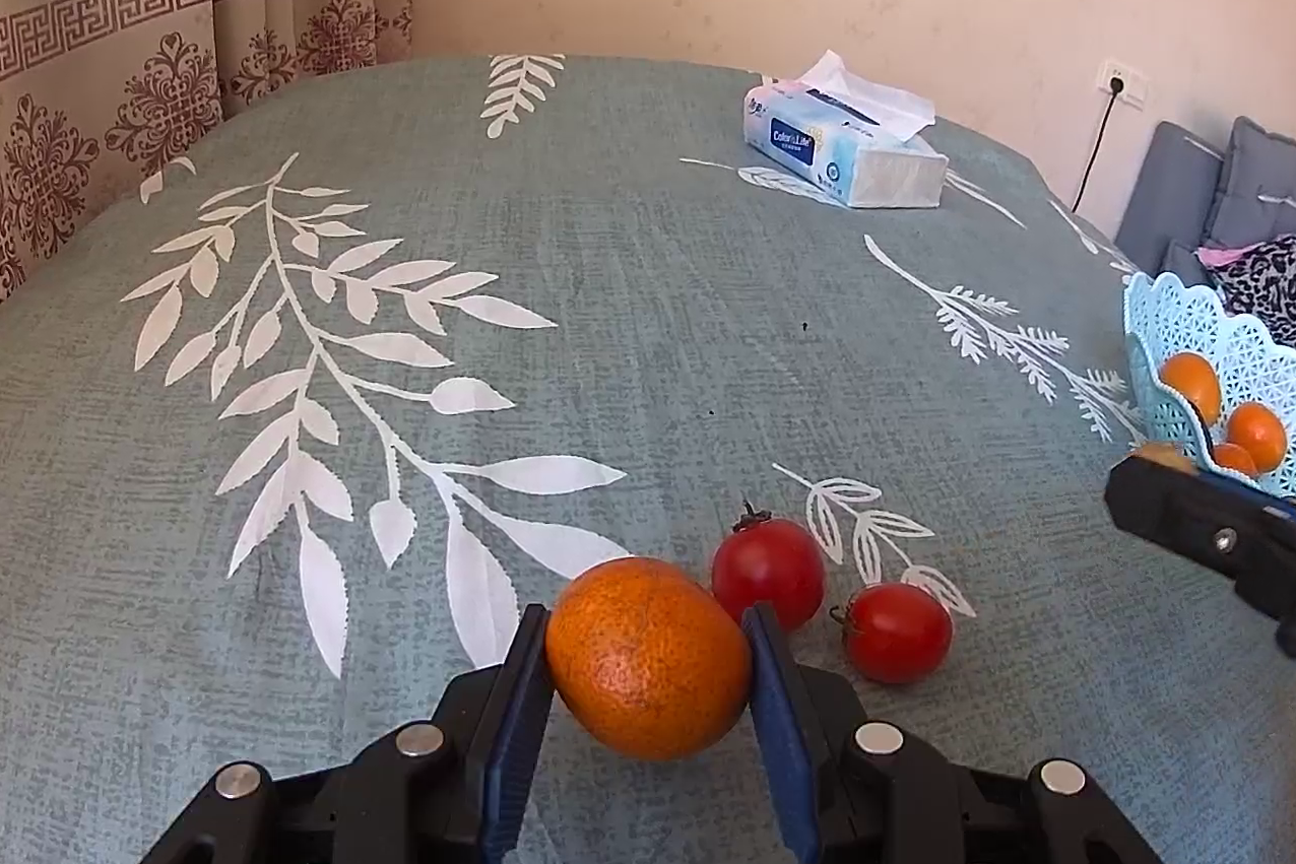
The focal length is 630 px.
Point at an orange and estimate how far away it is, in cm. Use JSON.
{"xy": [652, 663], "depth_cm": 9.6}
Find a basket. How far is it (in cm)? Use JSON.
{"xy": [1154, 320], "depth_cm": 25.5}
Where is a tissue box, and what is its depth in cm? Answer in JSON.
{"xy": [810, 132], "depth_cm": 34.8}
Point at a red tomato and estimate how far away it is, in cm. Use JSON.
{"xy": [895, 626], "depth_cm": 13.6}
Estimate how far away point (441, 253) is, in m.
0.26
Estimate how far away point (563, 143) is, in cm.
36.8
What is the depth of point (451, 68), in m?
0.44
